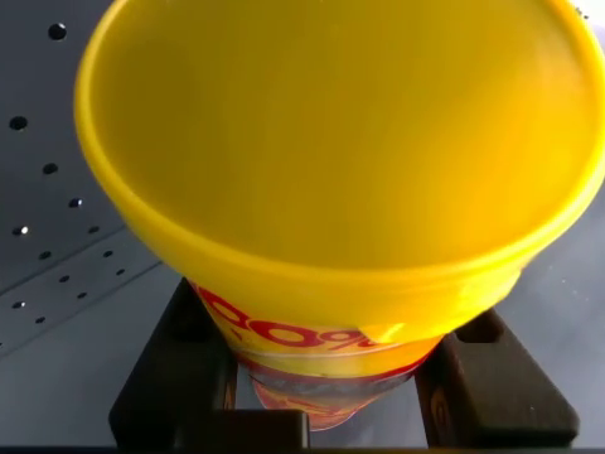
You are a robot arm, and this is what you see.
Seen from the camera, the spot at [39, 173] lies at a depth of 180mm.
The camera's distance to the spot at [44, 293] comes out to 230mm.
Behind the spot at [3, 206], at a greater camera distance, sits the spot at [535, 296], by 91mm.
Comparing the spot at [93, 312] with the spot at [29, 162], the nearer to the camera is the spot at [29, 162].
